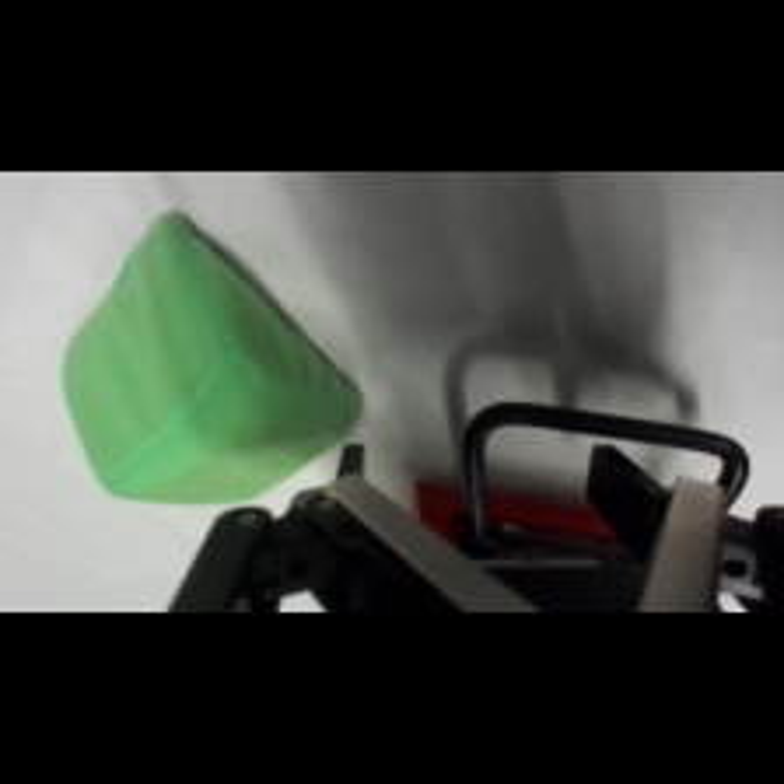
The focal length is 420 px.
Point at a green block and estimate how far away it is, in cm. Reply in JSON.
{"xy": [187, 386], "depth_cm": 12.7}
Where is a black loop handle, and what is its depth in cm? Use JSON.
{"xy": [736, 470], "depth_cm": 14.2}
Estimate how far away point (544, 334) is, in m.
0.160
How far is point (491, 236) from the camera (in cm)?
14.3
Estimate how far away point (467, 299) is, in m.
0.154
